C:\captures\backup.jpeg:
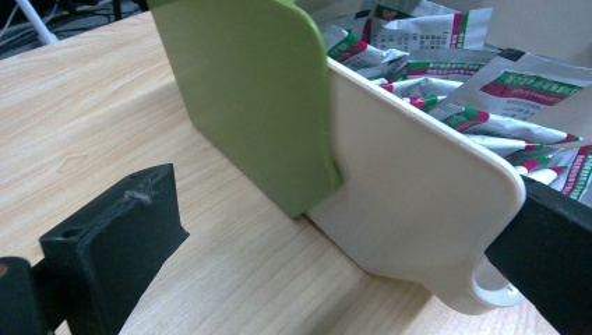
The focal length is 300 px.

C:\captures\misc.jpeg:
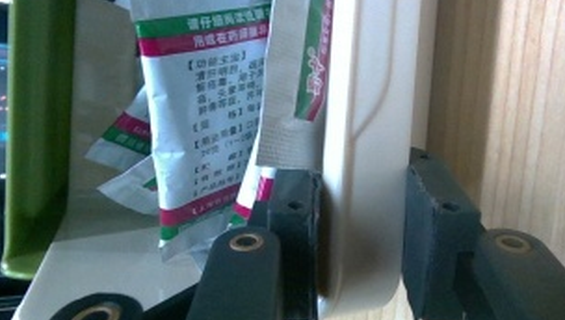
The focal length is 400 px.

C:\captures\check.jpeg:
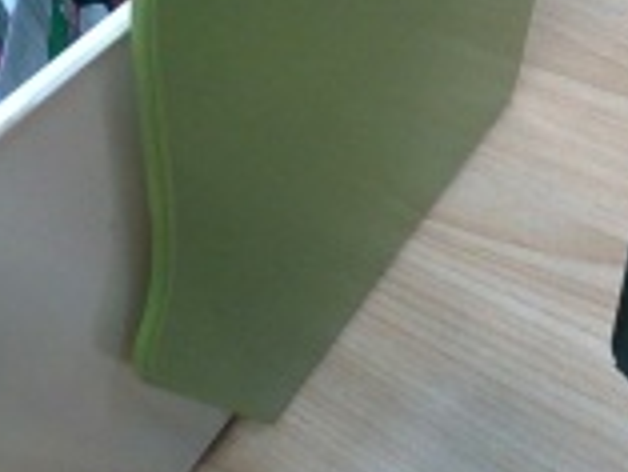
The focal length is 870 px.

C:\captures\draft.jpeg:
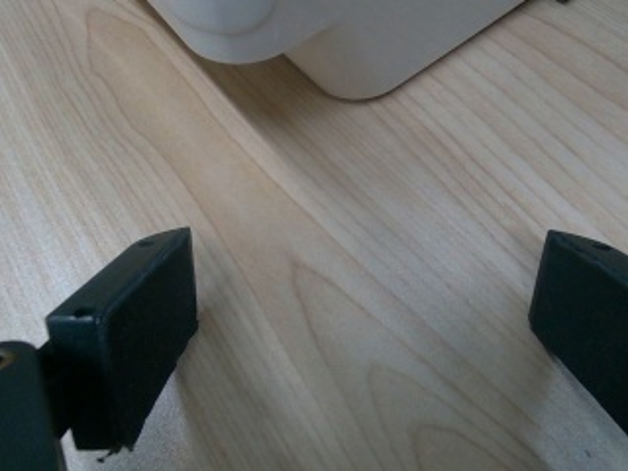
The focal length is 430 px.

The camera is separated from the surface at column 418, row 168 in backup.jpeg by 8 cm.
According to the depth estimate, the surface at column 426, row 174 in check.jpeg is 20 cm from the camera.
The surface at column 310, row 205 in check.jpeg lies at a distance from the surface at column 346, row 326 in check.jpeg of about 6 cm.
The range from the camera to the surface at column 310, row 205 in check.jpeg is 15 cm.
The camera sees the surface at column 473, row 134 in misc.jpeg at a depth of 12 cm.
